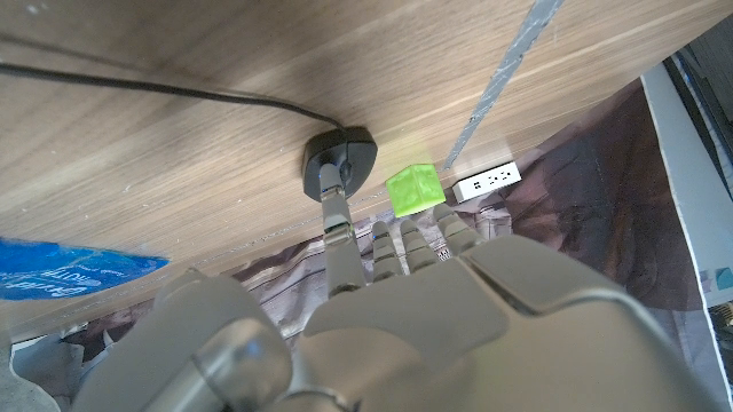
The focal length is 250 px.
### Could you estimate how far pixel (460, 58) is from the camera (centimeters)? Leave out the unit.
14.9

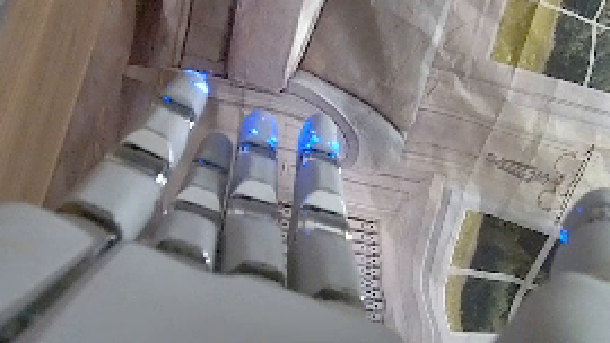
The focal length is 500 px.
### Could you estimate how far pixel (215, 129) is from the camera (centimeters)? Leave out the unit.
56.0

